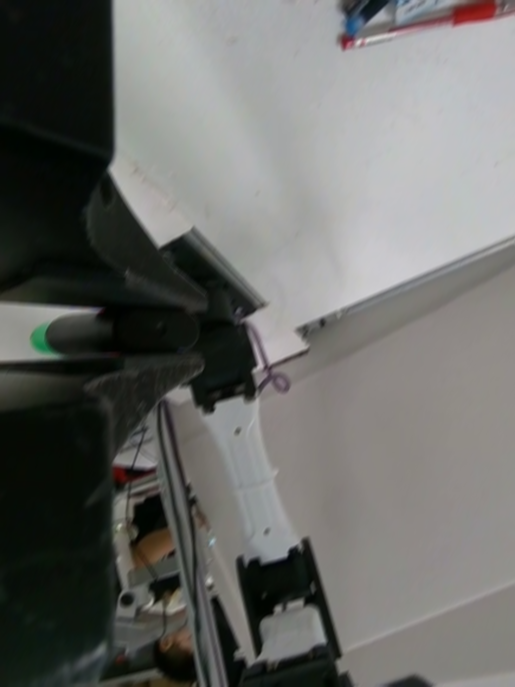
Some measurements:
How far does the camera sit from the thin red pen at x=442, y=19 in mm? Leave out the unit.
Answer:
339
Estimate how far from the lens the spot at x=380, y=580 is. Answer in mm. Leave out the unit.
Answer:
709
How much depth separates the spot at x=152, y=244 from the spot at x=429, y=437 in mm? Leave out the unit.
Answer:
619
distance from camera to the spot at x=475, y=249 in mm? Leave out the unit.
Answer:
666
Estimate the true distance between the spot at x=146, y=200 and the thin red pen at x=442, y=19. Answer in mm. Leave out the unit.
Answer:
269
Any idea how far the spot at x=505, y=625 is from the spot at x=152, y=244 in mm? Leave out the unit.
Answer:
804
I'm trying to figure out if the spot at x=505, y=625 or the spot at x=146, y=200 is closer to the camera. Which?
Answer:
spot at x=146, y=200
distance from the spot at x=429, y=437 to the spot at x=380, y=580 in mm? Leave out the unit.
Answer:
234
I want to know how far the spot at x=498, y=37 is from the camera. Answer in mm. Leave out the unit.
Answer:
370
